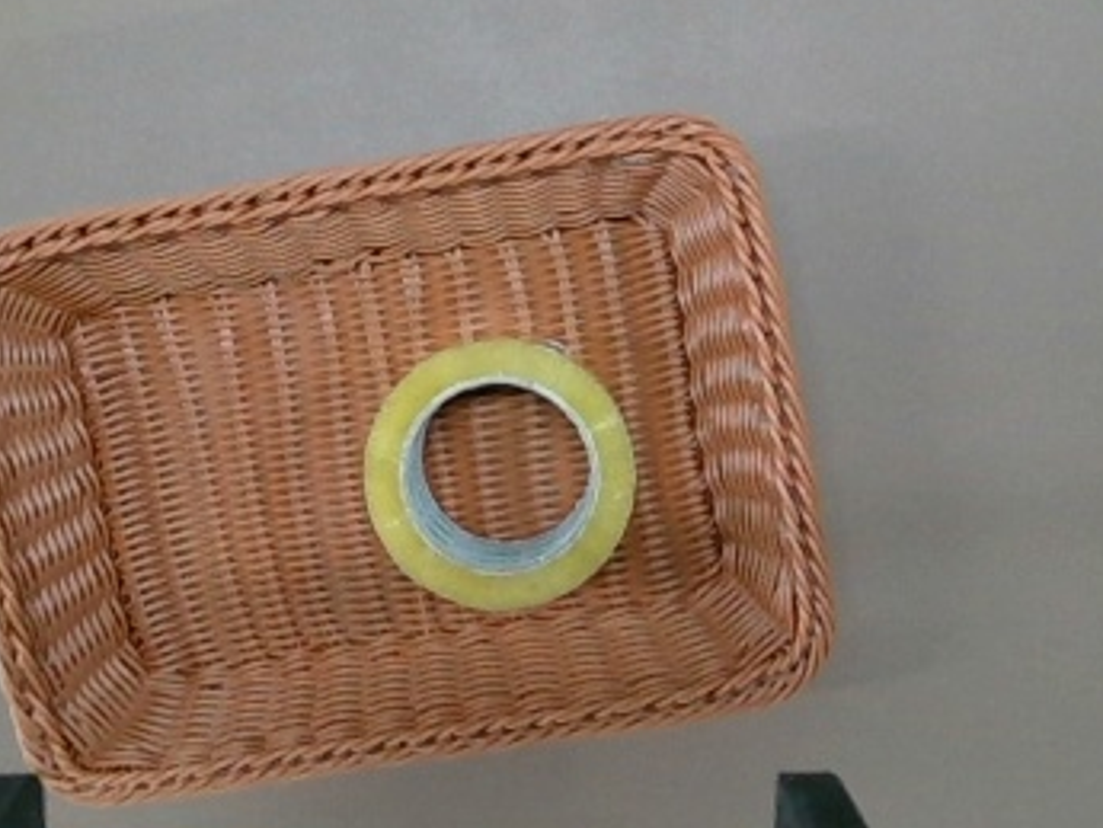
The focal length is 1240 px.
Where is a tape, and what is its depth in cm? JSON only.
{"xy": [385, 477], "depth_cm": 51.0}
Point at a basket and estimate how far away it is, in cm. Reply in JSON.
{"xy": [385, 752], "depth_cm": 51.4}
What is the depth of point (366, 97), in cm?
56.0
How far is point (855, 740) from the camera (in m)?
0.565
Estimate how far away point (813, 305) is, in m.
0.557
